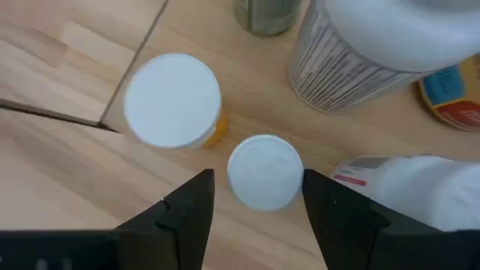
Q1. Sliding the camera sideways to get the striped label at x=330, y=66 out of the shot quickest, which way should it move, left or right?
A1. left

Q2. Cropping steadily from the left border, which object starts losing pixels first: the small white-capped bottle at x=264, y=172 or the white-capped orange bottle at x=172, y=100?
A2. the white-capped orange bottle

Q3. Reading the photo as a north-up map, which of the striped label at x=330, y=66 or the small white-capped bottle at x=264, y=172 would you reach first when walking in from its southern edge?
A3. the small white-capped bottle

Q4. Does the white-capped orange bottle at x=172, y=100 sit sideways between the red label at x=351, y=180 and the image's right edge?
A4. no

Q5. With y measured upward from the image's bottom edge, is the y of the small white-capped bottle at x=264, y=172 greater than the y of the striped label at x=330, y=66?
A5. no

Q6. If the wrist camera were rolled a full turn about its viewing axis before the shot, which side of the small white-capped bottle at x=264, y=172 would the red label at x=351, y=180 appear on, right or left?
A6. right

